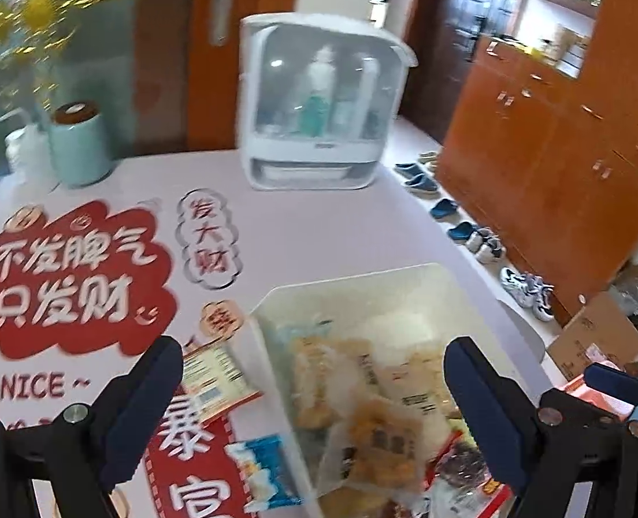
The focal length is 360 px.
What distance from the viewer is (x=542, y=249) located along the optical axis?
5.202ft

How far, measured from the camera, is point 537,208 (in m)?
1.58

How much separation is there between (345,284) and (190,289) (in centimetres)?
19.7

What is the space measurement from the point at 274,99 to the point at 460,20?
269.6 cm

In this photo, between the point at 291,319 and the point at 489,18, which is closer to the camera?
the point at 291,319

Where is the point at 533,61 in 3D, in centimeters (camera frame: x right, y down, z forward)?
(111.6, -100.1, 137.9)

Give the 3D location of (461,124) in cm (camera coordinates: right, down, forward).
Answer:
(88.2, -81.8, 195.3)

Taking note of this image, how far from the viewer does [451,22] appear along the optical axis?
7.633ft

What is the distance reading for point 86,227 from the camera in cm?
46.0

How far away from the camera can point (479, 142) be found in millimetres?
1860

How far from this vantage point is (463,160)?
2.01 m

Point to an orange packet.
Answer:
(219, 379)

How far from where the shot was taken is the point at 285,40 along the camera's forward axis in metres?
0.45

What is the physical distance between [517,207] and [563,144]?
0.45 metres

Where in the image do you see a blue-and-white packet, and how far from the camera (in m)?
[266, 474], 0.265 m

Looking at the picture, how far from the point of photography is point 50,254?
1.334 feet

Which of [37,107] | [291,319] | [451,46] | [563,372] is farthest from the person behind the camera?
[451,46]

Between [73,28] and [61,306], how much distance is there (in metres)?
0.48

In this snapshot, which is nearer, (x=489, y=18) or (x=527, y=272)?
(x=527, y=272)
